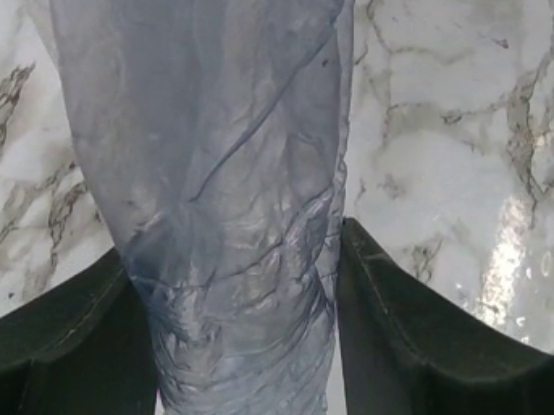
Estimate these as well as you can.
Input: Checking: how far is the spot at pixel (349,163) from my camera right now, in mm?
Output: It's 371 mm away.
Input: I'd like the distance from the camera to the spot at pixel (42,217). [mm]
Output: Estimated at 355 mm.
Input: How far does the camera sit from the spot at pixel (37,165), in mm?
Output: Around 367 mm.
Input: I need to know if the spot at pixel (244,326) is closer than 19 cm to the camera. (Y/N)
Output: Y.
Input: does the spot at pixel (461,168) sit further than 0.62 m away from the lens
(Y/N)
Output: N.
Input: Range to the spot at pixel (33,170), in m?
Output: Roughly 0.365 m.
